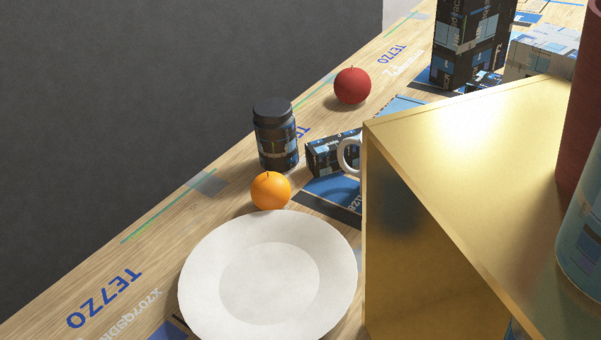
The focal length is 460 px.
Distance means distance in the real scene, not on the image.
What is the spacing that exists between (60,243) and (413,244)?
702 millimetres

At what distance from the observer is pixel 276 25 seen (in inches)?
46.05

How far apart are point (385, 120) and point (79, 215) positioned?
2.401ft

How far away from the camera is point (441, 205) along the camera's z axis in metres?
0.277

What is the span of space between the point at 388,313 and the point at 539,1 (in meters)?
1.072

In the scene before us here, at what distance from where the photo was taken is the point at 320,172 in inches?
28.71

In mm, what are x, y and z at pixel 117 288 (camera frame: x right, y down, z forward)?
(-238, 154, 596)

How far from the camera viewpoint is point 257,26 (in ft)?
3.660

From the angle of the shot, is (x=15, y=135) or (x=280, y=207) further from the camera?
(x=15, y=135)

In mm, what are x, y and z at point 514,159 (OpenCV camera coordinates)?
(142, -7, 304)

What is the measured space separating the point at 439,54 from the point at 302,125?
11.92 inches

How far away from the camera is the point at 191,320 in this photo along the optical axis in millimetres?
529

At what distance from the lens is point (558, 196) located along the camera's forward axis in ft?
0.900

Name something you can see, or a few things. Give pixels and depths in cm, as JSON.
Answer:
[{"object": "jar", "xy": [276, 134], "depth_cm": 69.8}, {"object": "plate", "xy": [268, 278], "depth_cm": 58.4}]

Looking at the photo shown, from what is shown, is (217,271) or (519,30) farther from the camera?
(519,30)

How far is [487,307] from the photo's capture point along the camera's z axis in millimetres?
522

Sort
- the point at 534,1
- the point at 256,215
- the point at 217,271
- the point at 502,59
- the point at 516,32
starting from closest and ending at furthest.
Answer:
the point at 217,271 → the point at 256,215 → the point at 502,59 → the point at 516,32 → the point at 534,1

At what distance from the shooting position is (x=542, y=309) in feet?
0.714
